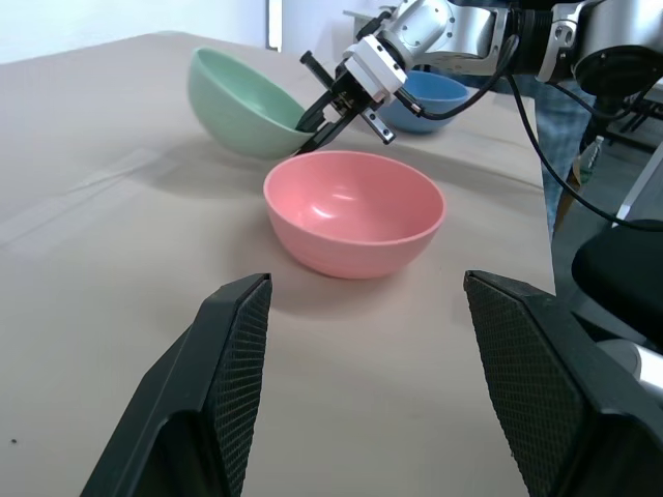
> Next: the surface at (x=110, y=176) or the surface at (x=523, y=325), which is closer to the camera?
The surface at (x=523, y=325).
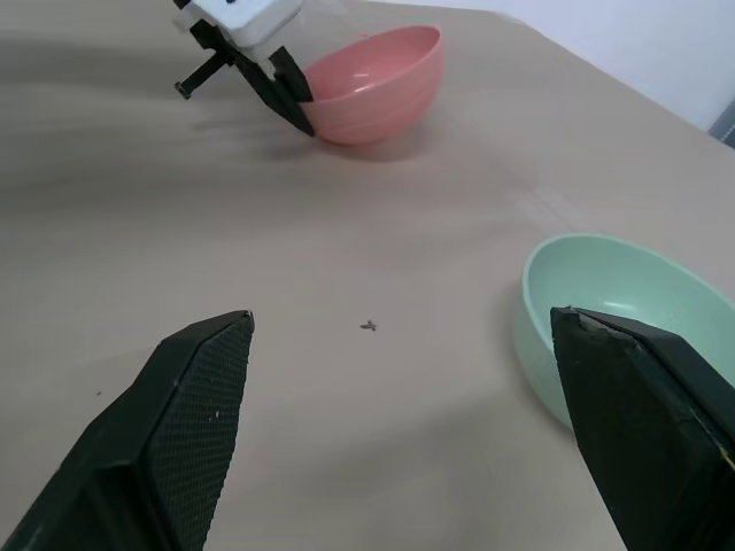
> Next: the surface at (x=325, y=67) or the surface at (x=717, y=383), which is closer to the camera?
The surface at (x=717, y=383).
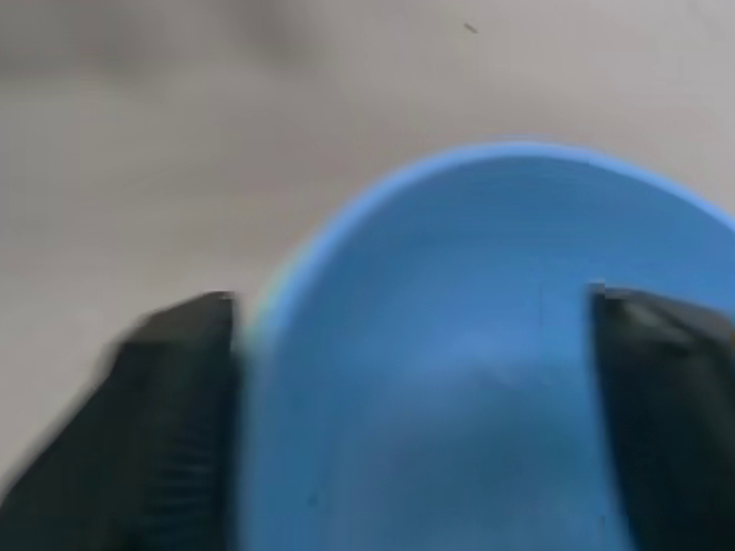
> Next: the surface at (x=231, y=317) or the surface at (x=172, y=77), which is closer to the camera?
The surface at (x=231, y=317).
